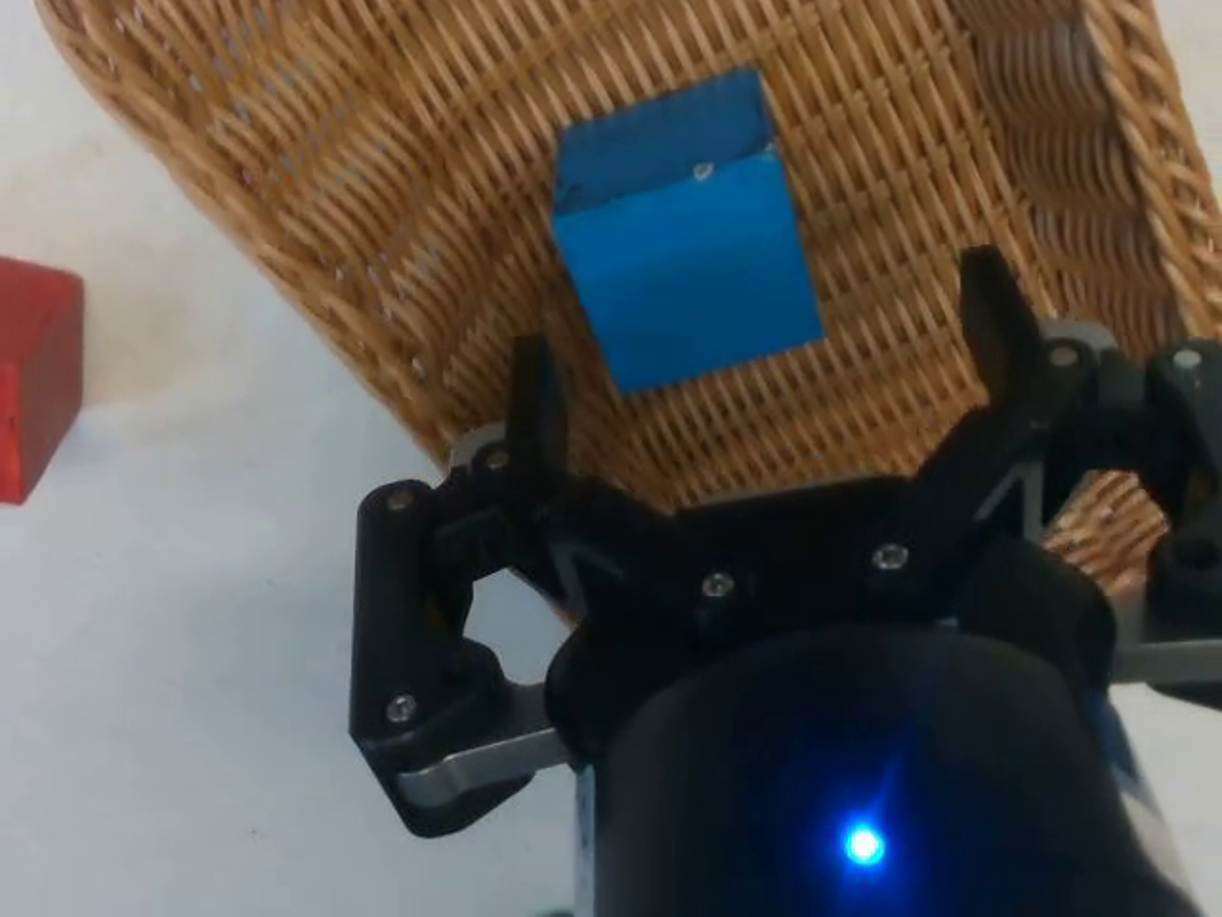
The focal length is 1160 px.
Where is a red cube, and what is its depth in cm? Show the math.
Pixel: (33, 373)
Opposite edges: (42, 266), (42, 476)
Size in the image = 476 - 266 = 210 px
Physical size ~ 5.9 cm
Depth = focal length * physical size / size in the image = 1160 * 5.9 / 210 = 32.6 cm
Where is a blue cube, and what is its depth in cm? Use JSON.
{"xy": [682, 237], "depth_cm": 24.8}
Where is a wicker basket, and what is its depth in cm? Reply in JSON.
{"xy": [344, 172], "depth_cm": 27.3}
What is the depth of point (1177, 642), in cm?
14.2
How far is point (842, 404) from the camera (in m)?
0.34
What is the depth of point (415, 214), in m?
0.29
